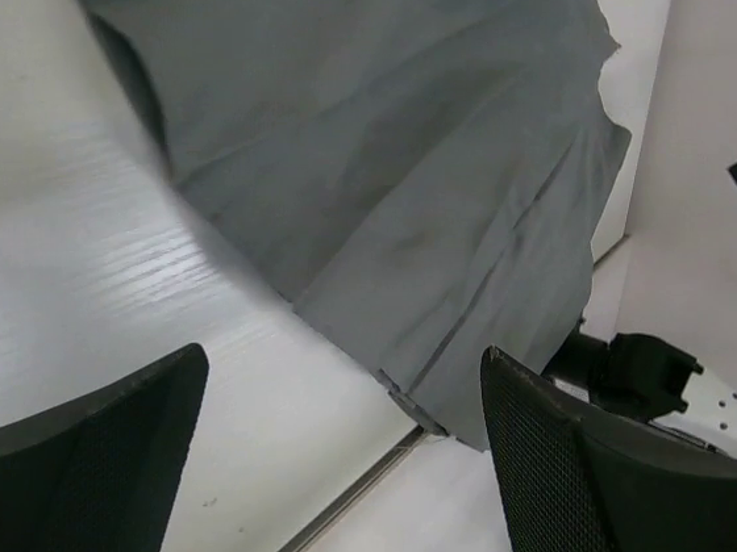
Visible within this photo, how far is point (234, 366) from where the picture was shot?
265 mm

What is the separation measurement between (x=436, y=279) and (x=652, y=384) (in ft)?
1.047

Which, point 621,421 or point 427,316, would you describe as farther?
point 427,316

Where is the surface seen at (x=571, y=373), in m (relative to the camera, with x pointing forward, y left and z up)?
(0.581, -0.230, -0.111)

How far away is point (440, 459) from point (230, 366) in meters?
0.284

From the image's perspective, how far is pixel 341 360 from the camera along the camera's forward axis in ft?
1.096

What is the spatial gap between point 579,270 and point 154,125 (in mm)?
455

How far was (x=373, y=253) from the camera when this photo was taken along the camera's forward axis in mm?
287

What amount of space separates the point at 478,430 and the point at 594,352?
0.612 ft

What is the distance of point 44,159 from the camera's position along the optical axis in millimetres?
176

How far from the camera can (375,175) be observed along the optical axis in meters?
0.275

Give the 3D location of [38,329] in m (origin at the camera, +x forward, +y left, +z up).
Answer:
(0.187, 0.123, -0.020)

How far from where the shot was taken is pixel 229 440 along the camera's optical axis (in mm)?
276

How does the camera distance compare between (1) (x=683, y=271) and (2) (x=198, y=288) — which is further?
(1) (x=683, y=271)

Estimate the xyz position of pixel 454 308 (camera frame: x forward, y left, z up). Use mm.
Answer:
(380, -63, -24)

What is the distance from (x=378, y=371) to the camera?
13.35 inches

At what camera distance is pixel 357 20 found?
23.7 cm

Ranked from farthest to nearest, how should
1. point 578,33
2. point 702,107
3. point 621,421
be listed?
point 702,107 > point 578,33 > point 621,421

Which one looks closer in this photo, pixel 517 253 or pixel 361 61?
pixel 361 61

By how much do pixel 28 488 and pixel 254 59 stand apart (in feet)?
0.589

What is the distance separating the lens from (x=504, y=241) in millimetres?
404

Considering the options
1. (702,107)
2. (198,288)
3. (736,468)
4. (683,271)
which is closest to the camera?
(736,468)

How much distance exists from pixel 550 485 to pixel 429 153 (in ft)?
0.775
